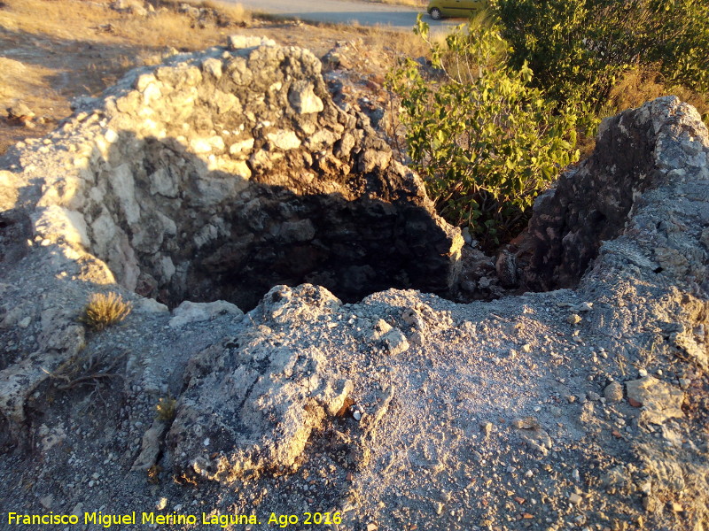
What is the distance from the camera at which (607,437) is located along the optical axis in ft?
7.33

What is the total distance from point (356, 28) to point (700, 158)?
10.6m

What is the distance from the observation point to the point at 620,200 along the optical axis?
12.0 feet

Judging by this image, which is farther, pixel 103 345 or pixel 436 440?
pixel 103 345

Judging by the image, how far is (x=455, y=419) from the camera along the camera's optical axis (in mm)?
2346

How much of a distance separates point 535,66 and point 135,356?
23.3 ft

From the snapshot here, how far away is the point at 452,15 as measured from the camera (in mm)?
14414

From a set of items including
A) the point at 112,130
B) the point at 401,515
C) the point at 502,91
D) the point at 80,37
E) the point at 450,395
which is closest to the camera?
the point at 401,515

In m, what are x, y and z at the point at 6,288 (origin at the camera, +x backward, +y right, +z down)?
(-2.91, -1.97, 0.13)

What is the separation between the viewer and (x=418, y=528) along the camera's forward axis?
201cm

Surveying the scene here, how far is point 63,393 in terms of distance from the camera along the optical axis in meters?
2.56

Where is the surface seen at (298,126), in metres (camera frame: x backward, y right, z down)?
(-4.50, -0.49, -1.22)

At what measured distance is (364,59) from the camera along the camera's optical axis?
9484mm

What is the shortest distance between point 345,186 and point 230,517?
3.20 m

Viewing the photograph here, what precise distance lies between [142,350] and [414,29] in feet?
12.9

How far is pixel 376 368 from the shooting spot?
8.29 ft

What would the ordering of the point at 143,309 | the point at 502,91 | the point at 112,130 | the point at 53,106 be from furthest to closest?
the point at 53,106 → the point at 502,91 → the point at 112,130 → the point at 143,309

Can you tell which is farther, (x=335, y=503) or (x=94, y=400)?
(x=94, y=400)

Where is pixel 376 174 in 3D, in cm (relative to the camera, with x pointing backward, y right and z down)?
(-471, 20, -83)

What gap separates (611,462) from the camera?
2145 millimetres

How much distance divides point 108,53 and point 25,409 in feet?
29.5

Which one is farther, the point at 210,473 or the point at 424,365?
the point at 424,365

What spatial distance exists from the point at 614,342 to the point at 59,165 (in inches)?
145
